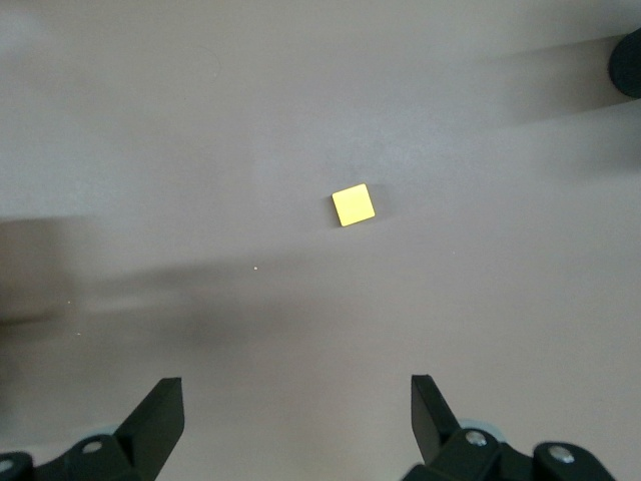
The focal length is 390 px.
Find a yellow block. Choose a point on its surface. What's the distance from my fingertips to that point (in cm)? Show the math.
Where the fingertips would meet: pixel (297, 383), depth ≈ 16.4 cm
Yellow block: pixel (353, 205), depth ≈ 55.2 cm
Ahead = object depth - fingertip depth = 55.2 - 16.4 = 38.8 cm
Right of the fingertips ≈ 5.3 cm
Down from the fingertips ≈ -11.1 cm
Total distance = √(ahead² + right² + down²) = √(38.8² + 5.3² + (-11.1)²) = 40.7 cm
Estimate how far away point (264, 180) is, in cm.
59.5
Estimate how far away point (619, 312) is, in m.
0.60
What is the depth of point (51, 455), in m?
0.66
